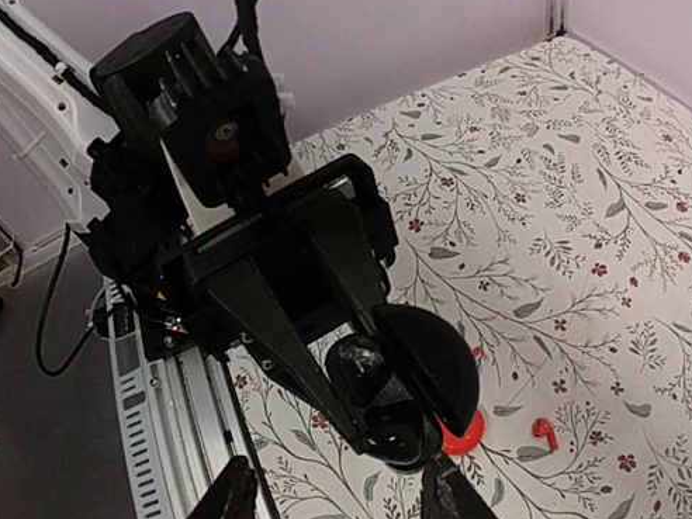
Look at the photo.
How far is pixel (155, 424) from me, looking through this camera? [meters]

0.440 m

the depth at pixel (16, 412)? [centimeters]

47.3 cm

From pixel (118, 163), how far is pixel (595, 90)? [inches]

25.5 in

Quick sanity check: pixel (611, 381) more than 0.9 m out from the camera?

No

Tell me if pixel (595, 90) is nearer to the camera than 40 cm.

No

